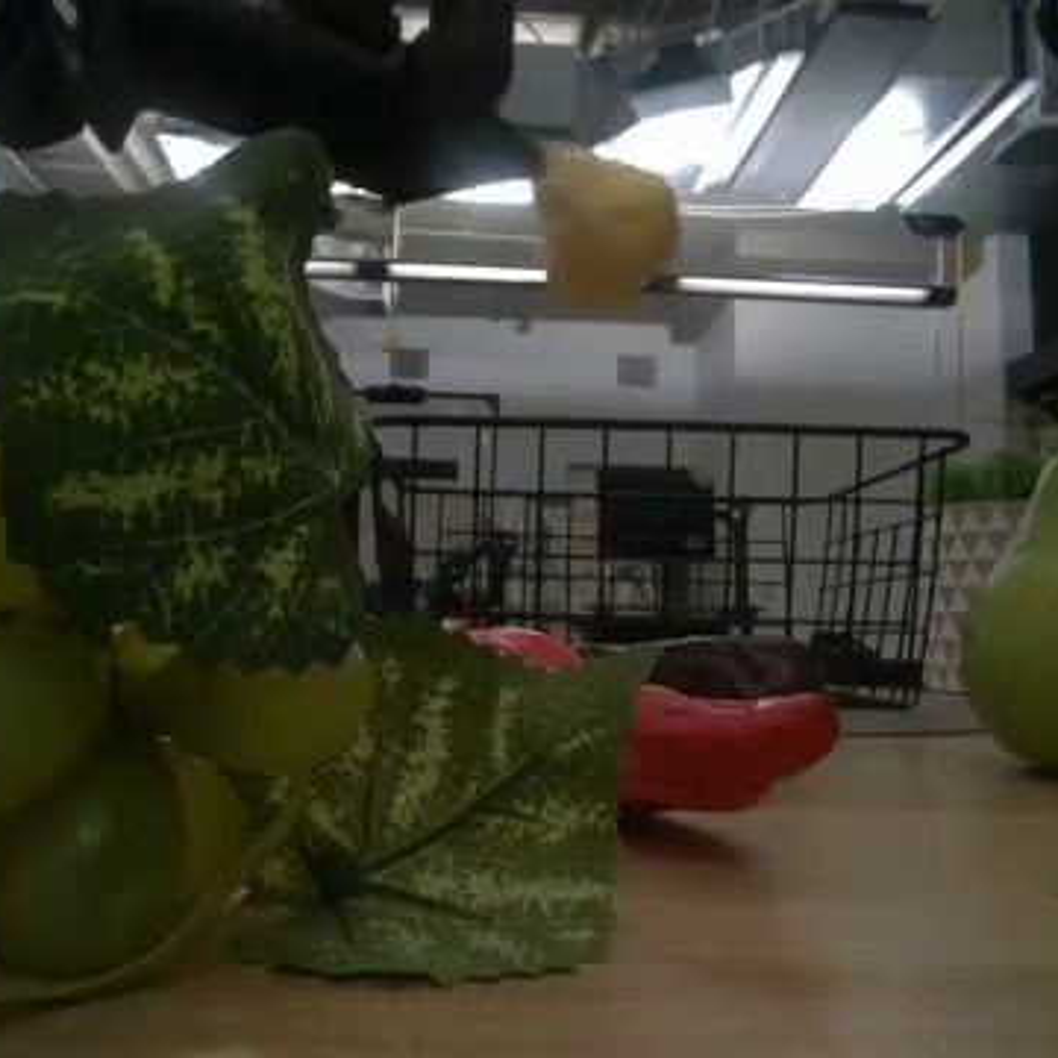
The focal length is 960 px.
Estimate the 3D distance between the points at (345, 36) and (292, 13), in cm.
2.4
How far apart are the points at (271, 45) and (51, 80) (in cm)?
8.9
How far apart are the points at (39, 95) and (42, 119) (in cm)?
1.4
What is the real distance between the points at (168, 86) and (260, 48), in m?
0.039
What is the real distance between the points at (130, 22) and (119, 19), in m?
0.006
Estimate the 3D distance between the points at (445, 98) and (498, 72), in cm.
2.8
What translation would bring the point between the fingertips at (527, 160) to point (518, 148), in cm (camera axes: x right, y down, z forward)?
-0.5, 0.1, -1.7
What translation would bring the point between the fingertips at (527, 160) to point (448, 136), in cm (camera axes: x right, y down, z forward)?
-3.9, 1.3, -6.3
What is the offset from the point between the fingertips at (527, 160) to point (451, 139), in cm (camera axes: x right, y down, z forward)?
-3.8, 1.6, -6.5
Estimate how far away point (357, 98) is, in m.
0.410
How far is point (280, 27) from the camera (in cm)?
38.8
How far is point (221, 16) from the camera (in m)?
0.373
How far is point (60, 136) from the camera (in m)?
0.411
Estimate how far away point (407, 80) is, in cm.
41.5
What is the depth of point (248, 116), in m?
0.400
